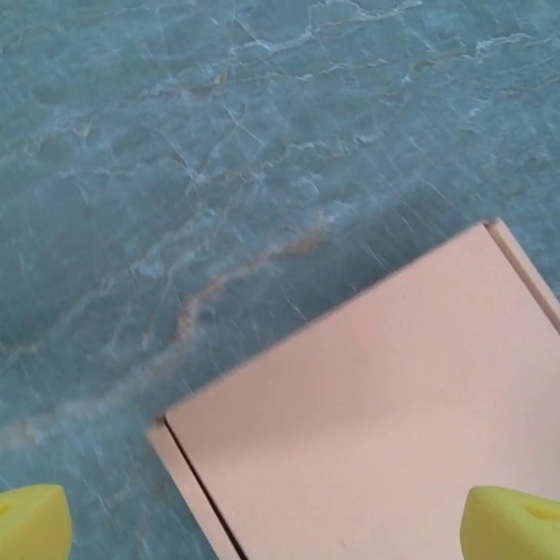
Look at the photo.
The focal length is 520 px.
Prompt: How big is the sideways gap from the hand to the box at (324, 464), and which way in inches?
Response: 0.8 to the right

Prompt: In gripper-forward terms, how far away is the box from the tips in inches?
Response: 2.4

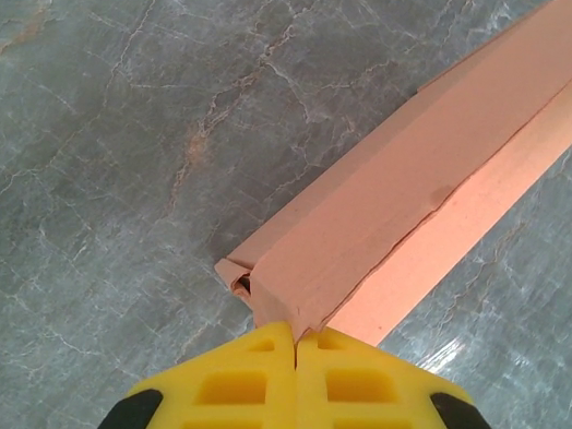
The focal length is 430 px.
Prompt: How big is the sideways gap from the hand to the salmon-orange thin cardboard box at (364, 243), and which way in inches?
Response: 0.6 to the right

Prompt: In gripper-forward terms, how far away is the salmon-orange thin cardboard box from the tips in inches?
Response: 0.4

